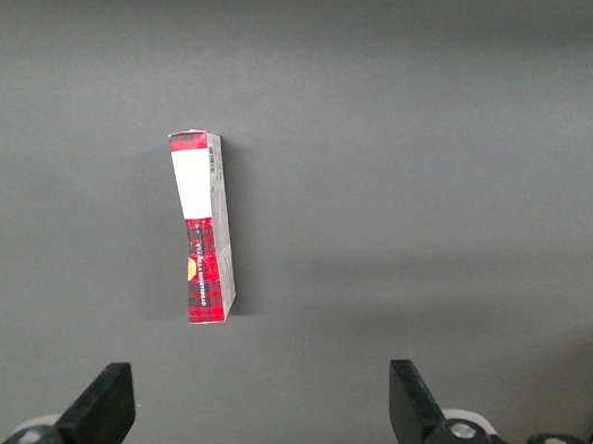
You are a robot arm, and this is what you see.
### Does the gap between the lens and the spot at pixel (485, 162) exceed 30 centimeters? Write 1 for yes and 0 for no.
1

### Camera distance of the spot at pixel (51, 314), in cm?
54.2 centimeters

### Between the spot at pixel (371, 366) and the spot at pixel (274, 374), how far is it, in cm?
12.7 centimeters

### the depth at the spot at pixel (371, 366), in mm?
578 millimeters

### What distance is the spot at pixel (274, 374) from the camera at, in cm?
56.4 centimeters

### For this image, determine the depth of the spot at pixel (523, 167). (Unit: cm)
52.0 centimeters

